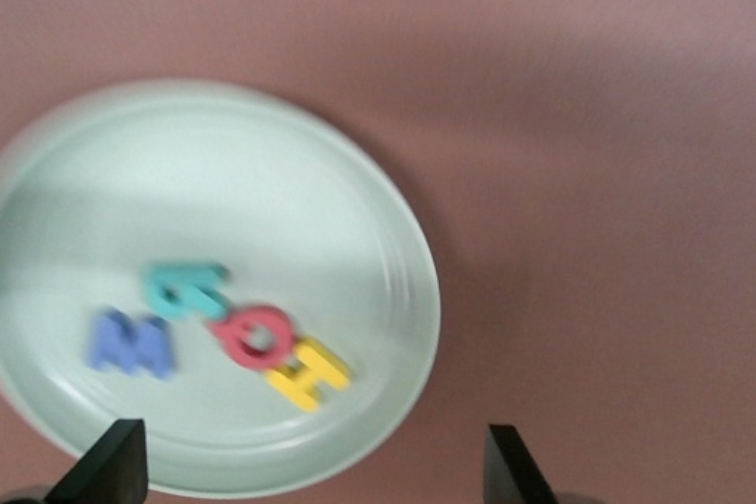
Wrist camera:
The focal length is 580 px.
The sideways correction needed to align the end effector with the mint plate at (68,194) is 110 millimeters left.
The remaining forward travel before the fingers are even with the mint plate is 84 millimeters.
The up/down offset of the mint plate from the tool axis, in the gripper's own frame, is 73 millimeters up.
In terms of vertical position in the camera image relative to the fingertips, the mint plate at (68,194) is further up.
